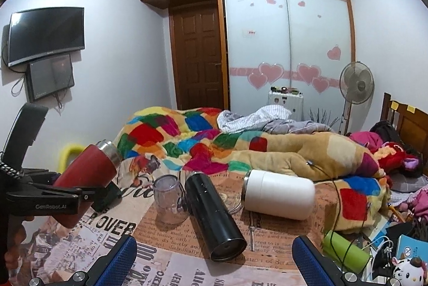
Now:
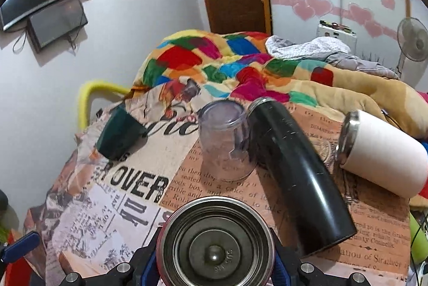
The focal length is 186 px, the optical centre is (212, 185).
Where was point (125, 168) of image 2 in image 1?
[106, 218]
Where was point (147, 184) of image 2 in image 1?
[121, 227]
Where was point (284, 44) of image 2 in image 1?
[232, 118]
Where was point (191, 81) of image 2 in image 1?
[153, 157]
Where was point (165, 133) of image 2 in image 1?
[134, 196]
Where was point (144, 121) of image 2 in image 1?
[118, 186]
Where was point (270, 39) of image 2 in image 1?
[221, 114]
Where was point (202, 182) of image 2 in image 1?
[156, 225]
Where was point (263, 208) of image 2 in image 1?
[192, 238]
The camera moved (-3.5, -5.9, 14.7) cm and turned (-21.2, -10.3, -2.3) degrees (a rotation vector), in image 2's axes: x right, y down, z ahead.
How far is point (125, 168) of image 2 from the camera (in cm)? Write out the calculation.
In image 1: (106, 218)
Lens distortion: too large to triangulate
Estimated depth ≈ 29.7 cm
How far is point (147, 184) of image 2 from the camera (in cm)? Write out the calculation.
In image 1: (121, 227)
Lens distortion: too large to triangulate
Estimated depth ≈ 26.9 cm
